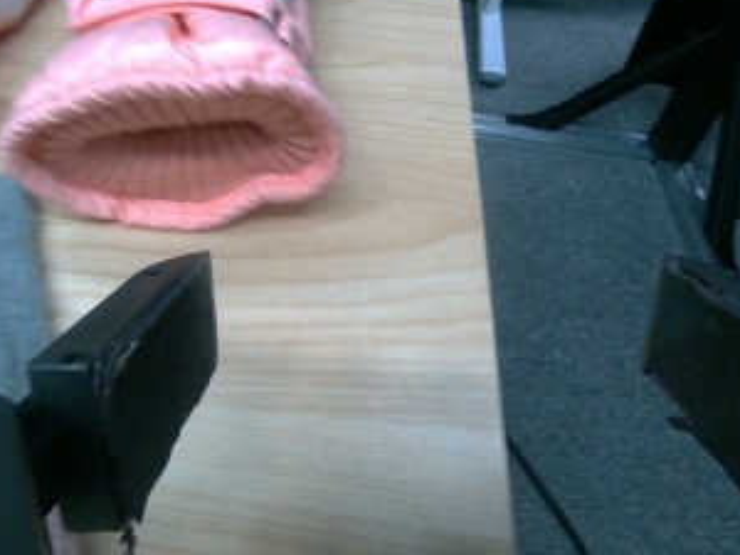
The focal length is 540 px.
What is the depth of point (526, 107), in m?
1.338
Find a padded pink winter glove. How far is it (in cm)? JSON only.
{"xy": [171, 129], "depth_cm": 16.5}
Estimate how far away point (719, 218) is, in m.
1.036
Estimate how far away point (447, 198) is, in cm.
20.3
